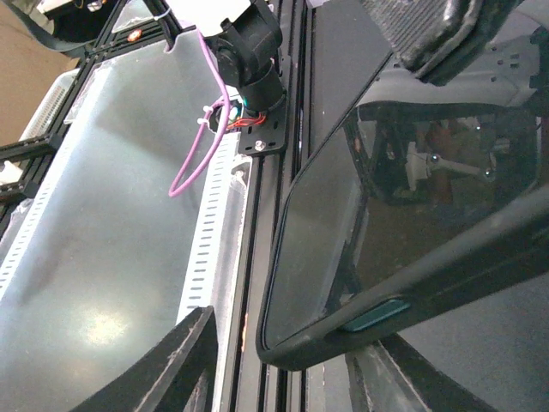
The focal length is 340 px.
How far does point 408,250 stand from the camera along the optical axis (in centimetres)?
6.0

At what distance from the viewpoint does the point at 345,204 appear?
0.096 m

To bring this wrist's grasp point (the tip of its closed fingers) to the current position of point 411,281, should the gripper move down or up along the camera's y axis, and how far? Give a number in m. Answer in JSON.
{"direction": "up", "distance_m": 0.021}

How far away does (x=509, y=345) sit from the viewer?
0.884 feet

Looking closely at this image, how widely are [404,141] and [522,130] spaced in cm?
3.1

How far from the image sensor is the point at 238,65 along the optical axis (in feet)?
1.320

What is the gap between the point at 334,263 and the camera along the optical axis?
3.26 inches

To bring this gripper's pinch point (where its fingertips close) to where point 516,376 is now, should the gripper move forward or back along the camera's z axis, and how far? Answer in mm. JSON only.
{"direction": "forward", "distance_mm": 163}

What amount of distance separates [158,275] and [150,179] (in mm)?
173

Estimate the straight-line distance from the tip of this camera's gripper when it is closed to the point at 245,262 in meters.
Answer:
0.303

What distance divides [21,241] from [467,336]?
2.207 ft

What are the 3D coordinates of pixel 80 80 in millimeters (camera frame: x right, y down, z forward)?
(-475, -315, 826)

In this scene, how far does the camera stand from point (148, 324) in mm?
399

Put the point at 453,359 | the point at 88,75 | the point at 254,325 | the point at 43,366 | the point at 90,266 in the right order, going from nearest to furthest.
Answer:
the point at 453,359
the point at 254,325
the point at 43,366
the point at 90,266
the point at 88,75

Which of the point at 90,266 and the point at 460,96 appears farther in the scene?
the point at 90,266

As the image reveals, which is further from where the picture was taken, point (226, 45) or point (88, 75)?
point (88, 75)

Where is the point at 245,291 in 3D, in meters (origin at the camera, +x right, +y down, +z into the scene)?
(-0.029, 0.095, 0.380)

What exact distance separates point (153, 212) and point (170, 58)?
15.41 inches

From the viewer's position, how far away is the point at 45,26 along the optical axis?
135.8 cm

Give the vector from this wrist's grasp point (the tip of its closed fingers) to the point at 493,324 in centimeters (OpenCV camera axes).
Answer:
(18.5, 6.6, 18.5)

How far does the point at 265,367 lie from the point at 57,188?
1.716 feet

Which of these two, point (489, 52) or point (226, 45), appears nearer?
point (489, 52)

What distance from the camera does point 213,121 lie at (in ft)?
1.784

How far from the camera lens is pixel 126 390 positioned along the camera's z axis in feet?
0.185

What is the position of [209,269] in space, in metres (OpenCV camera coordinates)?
(-0.074, 0.075, 0.407)

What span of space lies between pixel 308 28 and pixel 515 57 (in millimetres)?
603

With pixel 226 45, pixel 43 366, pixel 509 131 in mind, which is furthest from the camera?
pixel 43 366
